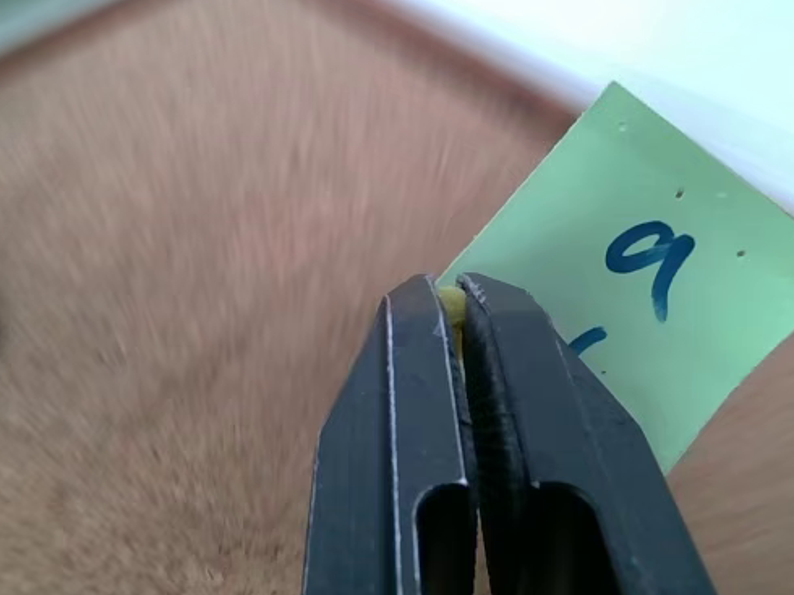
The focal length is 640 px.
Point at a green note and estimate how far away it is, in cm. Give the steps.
Pixel: (657, 260)
Edge pixels: (531, 175), (755, 366)
Span in the image = sqrt((755 - 531)^2 + (366 - 175)^2) = 294 px
Actual span: about 4.6 cm
Distance = focal length * actual span / span in the image = 640 * 4.6 / 294 = 10.0 cm
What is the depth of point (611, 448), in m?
0.063
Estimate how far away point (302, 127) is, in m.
0.197
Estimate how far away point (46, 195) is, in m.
0.190
